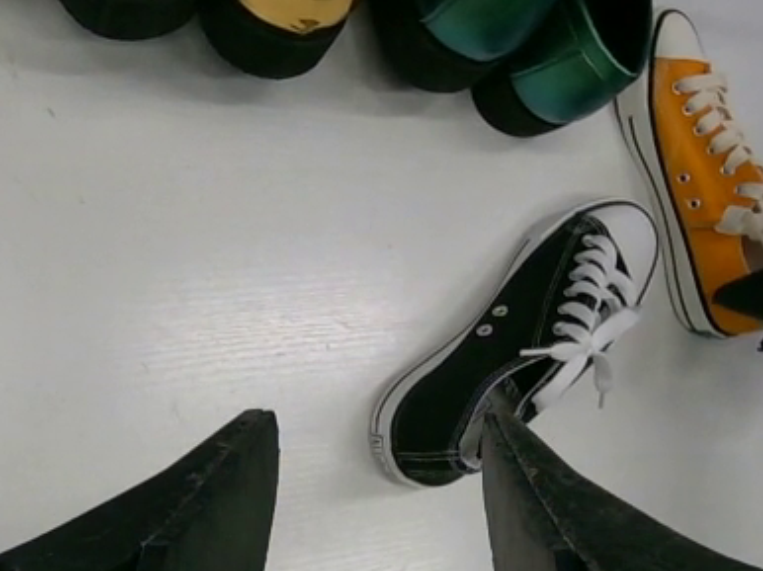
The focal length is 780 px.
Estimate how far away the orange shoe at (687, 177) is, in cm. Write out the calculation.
Actual span ≈ 7.2 cm
Opposite edges: (651, 188), (753, 158)
Span in the image = √((753 - 651)² + (188 - 158)²) = 106 px
Depth = focal length × actual span / span in the image = 780 × 7.2 / 106 = 53.0 cm
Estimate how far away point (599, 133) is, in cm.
56.6
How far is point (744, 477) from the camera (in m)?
0.60
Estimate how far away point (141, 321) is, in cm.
37.9
